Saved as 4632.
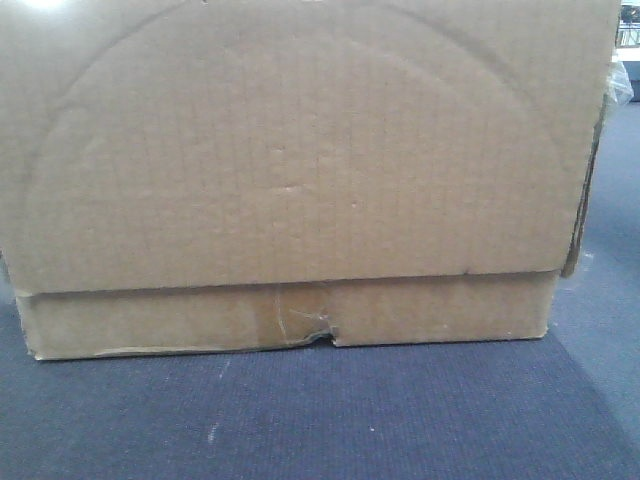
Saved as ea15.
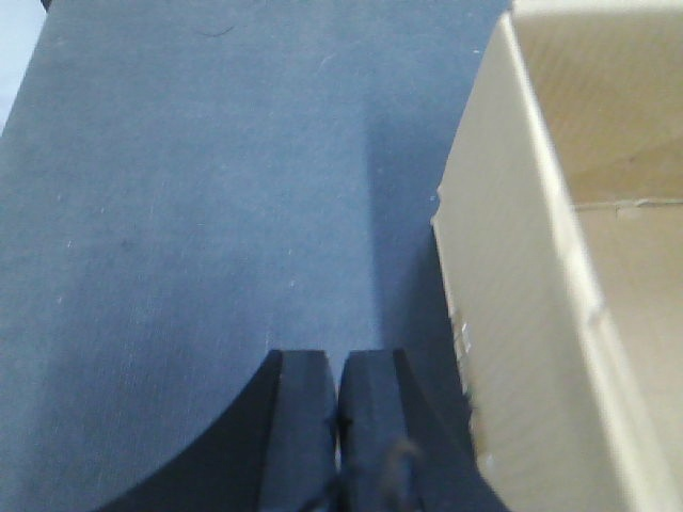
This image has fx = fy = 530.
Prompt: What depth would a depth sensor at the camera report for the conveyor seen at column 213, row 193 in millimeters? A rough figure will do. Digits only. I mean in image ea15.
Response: 460

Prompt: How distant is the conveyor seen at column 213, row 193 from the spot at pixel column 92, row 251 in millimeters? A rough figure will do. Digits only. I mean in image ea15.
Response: 108

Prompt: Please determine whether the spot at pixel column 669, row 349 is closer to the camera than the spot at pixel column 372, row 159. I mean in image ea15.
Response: Yes.

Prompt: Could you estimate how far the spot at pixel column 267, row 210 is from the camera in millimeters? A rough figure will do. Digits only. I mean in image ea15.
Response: 452

